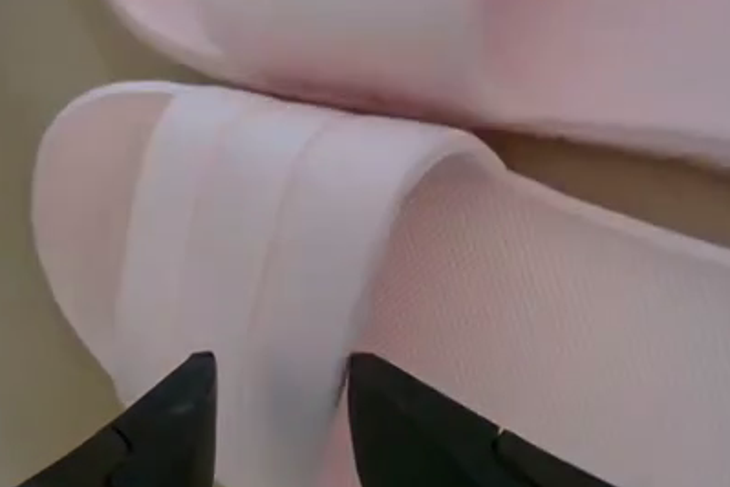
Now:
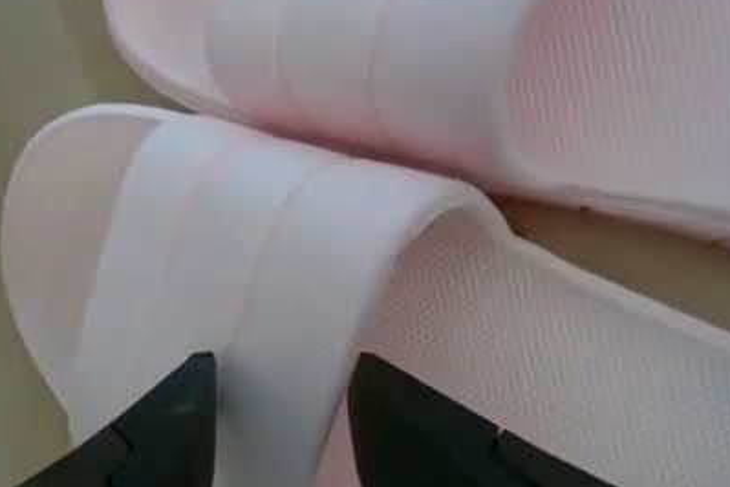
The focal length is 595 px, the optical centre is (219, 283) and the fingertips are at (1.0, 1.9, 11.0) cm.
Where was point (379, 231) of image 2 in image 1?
[377, 191]
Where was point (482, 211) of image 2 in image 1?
[475, 154]
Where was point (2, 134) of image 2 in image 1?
[17, 110]
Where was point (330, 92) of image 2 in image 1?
[320, 47]
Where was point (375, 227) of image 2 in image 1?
[373, 187]
